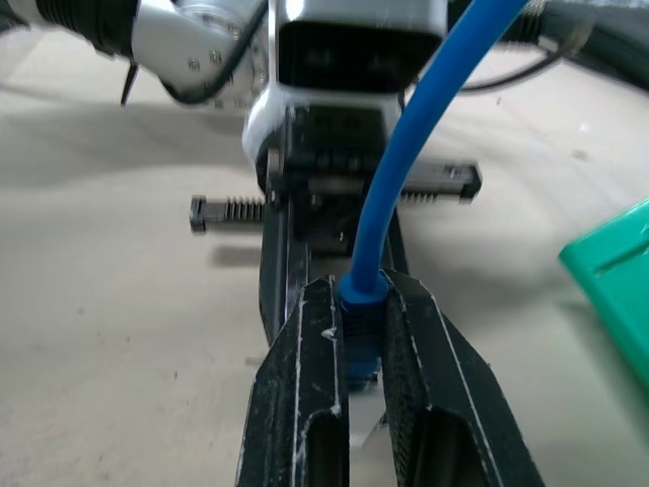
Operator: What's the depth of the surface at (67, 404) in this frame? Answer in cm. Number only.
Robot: 10.9
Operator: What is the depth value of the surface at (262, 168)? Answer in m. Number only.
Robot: 0.133
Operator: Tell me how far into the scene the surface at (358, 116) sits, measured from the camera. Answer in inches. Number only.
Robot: 4.8
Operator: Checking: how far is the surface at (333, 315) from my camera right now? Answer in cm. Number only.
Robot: 7.3
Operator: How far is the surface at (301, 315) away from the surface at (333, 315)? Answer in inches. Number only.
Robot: 0.2
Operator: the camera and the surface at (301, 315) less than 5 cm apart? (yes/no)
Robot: No
